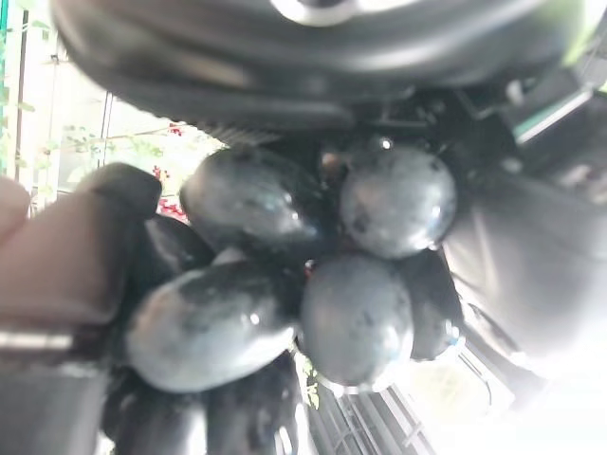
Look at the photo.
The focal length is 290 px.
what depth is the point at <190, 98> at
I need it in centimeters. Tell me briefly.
The depth is 5.9 centimetres.

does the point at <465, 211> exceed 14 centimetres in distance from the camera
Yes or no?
no

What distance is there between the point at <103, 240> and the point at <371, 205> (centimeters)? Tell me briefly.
That's roughly 6.4 centimetres.

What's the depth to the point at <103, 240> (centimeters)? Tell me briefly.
It's 6.8 centimetres away.

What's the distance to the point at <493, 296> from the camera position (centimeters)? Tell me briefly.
Maybe 7.4 centimetres.

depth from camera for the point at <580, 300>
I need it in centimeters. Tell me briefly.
The depth is 6.1 centimetres.

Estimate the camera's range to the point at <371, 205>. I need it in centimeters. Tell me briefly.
That's 6.8 centimetres.

